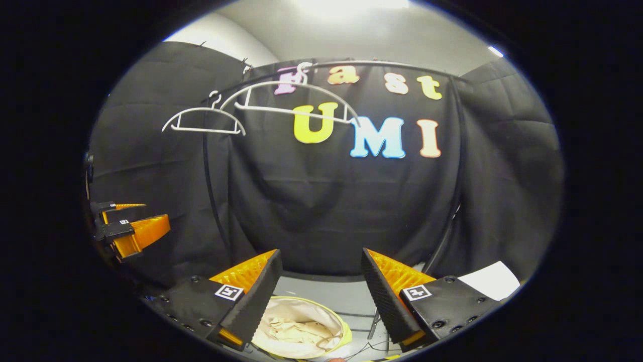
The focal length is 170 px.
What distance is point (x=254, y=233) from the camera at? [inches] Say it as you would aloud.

Forty-three inches

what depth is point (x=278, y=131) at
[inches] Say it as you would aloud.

Forty inches

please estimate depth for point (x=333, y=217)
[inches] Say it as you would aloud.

Forty-one inches

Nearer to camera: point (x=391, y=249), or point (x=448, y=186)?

Point (x=448, y=186)

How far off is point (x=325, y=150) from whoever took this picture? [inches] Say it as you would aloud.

Thirty-nine inches

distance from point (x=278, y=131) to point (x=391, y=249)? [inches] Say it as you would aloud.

Fifty inches

